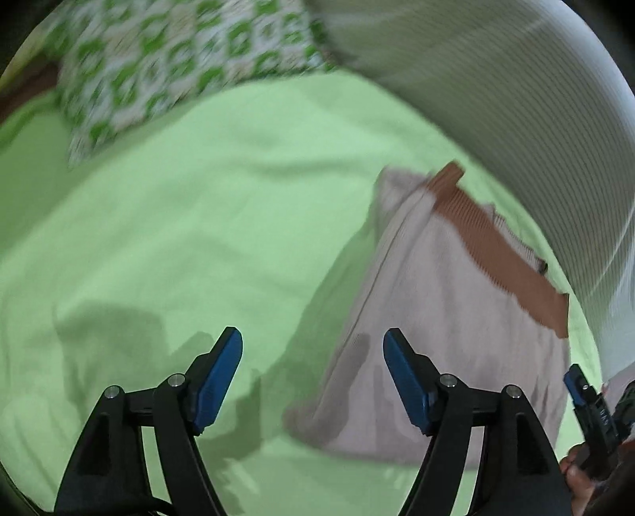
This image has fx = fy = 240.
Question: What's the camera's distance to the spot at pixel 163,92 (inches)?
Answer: 7.7in

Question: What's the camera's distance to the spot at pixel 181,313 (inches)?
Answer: 6.0in

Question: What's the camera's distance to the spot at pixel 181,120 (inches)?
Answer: 8.0in

